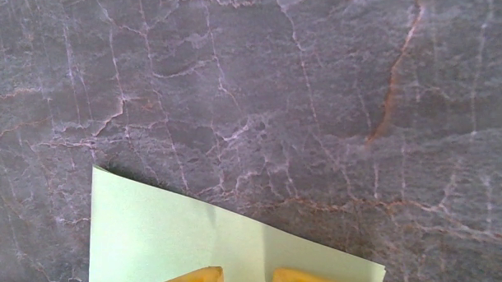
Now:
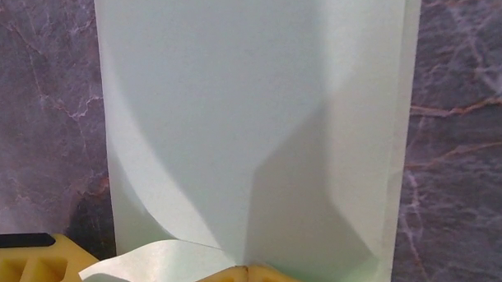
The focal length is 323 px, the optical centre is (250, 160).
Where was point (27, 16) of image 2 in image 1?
[8, 181]
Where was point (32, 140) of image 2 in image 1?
[4, 280]
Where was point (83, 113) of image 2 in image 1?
out of view
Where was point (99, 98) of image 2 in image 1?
[82, 281]
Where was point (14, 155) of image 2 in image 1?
out of view
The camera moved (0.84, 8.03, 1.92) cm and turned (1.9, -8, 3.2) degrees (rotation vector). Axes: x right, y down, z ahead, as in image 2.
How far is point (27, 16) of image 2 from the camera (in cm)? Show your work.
In image 1: (8, 181)
Lens distortion: small
Corrected for the turn = (8, 181) rotated by (-1.9, 8, -3.2) degrees = (73, 201)
Shift in y = 201 - 16 = 185 px
Pixels from centre = 201 - 160 = 41 px
Depth = (focal length * move down - pixels from centre * move ahead) / shift = (323 * 8.03 - 41 * 1.92) / 185 = (2593.69 - 78.72) / 185 = 2514.97 / 185 = 13.6 cm
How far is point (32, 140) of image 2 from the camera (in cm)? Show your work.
In image 1: (4, 280)
Lens distortion: small
Corrected for the turn = (4, 280) rotated by (-1.9, 8, -3.2) degrees = (73, 293)
Shift in y = 293 - 140 = 153 px
Pixels from centre = 293 - 160 = 133 px
Depth = (focal length * move down - pixels from centre * move ahead) / shift = (323 * 8.03 - 133 * 1.92) / 153 = (2593.69 - 255.36) / 153 = 2338.33 / 153 = 15.3 cm
